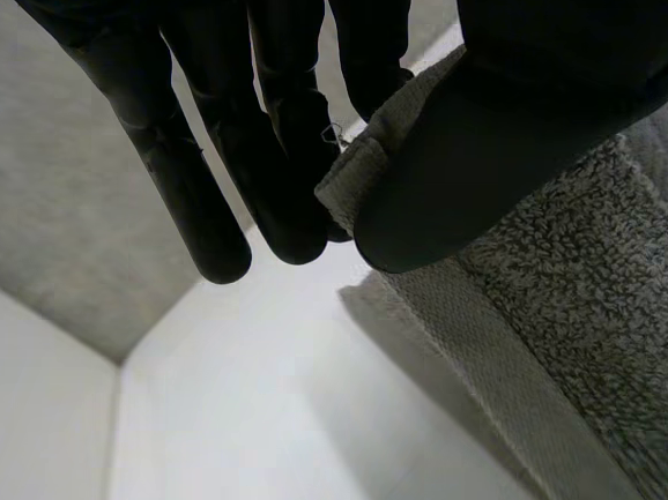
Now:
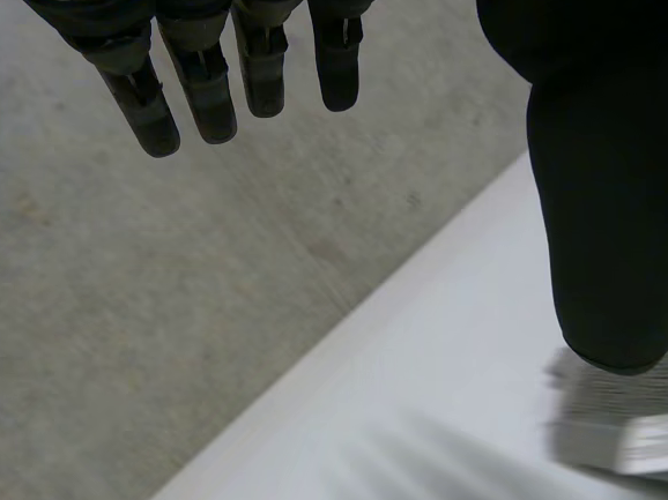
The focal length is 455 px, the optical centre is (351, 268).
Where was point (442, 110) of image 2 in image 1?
out of view
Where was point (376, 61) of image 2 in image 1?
out of view
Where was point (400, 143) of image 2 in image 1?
out of view
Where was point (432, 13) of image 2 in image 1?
out of view
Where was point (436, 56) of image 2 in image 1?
out of view
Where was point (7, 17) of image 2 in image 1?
out of view
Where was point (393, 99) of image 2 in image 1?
out of view
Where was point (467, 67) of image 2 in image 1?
out of view
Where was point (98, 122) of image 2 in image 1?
out of view
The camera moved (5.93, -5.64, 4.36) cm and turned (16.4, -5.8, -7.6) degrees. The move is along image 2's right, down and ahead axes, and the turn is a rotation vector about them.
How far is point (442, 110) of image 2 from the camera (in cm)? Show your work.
Same point in image 1: out of view, so can't triangulate
Depth ≈ 73.6 cm
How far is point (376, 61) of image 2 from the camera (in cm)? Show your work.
Same point in image 1: out of view, so can't triangulate
Depth ≈ 70.2 cm
